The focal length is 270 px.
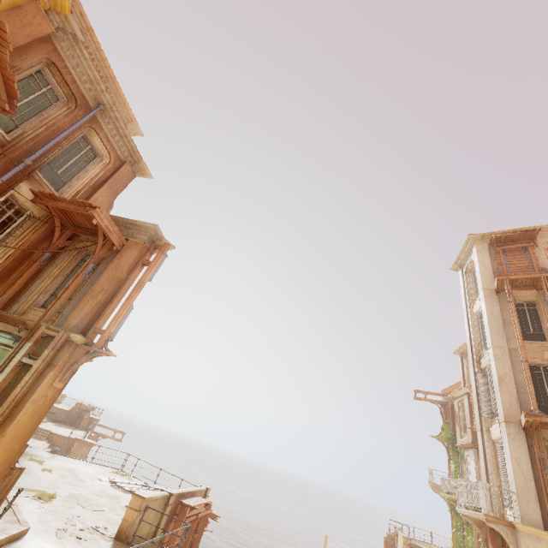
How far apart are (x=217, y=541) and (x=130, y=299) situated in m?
48.0

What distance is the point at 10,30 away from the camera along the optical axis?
7930 millimetres

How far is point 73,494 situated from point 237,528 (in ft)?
173

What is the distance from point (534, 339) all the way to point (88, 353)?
68.7 ft

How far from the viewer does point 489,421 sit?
1505 cm

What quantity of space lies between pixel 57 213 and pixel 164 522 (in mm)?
12611

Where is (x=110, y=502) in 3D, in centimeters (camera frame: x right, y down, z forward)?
(-709, 992, 1191)

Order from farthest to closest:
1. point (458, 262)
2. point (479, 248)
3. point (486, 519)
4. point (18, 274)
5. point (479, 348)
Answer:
point (458, 262), point (479, 248), point (479, 348), point (486, 519), point (18, 274)

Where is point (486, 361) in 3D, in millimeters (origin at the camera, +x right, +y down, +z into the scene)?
(12558, 5180, 16172)

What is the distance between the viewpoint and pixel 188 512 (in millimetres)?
11648

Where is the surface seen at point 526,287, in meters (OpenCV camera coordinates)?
(14.73, 0.77, 16.00)

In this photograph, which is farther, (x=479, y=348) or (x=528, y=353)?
(x=479, y=348)

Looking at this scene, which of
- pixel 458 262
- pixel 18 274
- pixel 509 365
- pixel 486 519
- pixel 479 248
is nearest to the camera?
pixel 18 274

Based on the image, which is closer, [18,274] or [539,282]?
[18,274]

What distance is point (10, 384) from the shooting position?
24.3ft

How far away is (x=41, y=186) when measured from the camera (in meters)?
9.85

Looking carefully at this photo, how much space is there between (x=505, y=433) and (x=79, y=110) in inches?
907

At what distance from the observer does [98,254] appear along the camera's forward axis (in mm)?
9734

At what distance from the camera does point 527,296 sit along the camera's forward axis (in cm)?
1616

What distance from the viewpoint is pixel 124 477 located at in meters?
17.2

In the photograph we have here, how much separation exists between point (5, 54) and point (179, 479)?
97.0 metres

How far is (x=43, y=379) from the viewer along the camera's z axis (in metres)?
7.52

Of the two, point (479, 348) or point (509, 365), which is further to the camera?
point (479, 348)
